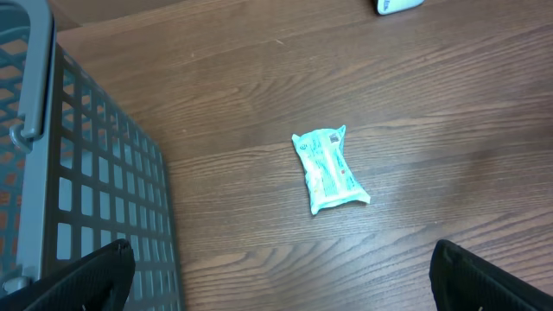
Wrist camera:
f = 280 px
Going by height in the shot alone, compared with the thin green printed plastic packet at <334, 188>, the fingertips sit lower.
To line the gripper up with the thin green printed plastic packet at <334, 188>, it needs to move 8.0 cm right.
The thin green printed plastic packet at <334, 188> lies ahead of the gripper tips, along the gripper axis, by 26.1 cm.
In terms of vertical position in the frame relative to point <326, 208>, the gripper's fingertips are further down.
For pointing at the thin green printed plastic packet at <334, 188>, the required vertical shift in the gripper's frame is down.
